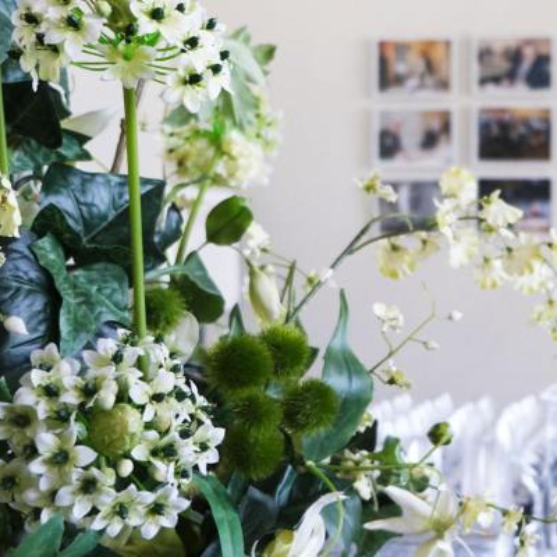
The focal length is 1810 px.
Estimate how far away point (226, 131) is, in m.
1.025
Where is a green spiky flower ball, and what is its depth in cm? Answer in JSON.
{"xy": [238, 364], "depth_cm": 89.0}
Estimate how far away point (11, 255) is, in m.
0.882
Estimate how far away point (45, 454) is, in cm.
84.1
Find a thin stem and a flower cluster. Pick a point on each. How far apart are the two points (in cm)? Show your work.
Thin stem: pixel (135, 210), depth ≈ 87.4 cm
Flower cluster: pixel (105, 436), depth ≈ 85.0 cm
Offset across the image ≈ 10.8 cm
Depth offset = 87.4 - 85.0 = 2.4 cm
Straight-line distance = sqrt(offset across the image^2 + depth offset^2) = sqrt(10.8^2 + 2.4^2) = 11.1 cm
